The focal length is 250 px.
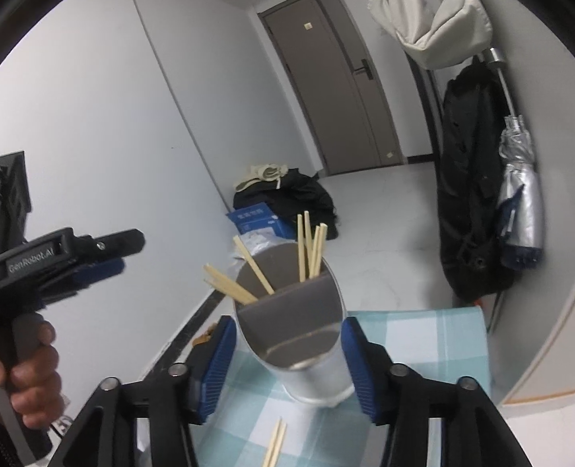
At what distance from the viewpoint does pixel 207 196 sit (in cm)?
132.1

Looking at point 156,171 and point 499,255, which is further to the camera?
point 156,171

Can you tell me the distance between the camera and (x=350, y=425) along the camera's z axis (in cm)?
20.8

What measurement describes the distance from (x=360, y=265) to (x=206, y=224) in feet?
2.731

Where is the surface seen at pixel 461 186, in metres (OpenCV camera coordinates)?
(0.274, -0.082, 0.312)

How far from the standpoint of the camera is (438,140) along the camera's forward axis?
716mm

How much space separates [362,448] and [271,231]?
4.152 ft

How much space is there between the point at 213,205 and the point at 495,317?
4.523 ft

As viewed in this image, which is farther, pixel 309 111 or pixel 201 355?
pixel 309 111

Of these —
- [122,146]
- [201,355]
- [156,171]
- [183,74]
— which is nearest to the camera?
[201,355]

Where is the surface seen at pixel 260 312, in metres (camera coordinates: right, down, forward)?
(-0.028, 0.082, 0.247)

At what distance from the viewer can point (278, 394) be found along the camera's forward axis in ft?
0.921

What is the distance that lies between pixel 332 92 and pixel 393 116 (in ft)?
2.043

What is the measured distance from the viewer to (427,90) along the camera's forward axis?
2.094 feet

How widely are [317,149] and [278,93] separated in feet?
2.382

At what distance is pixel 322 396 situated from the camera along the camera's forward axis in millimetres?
232

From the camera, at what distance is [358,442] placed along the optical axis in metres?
0.185

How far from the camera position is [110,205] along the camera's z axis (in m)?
0.842

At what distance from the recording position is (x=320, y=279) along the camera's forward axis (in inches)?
9.52

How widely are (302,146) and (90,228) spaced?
6.817 feet

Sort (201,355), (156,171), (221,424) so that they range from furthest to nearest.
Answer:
(156,171)
(221,424)
(201,355)

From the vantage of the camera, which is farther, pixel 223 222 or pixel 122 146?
pixel 223 222

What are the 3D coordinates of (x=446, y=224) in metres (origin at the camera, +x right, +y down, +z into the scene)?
(0.290, -0.024, 0.381)
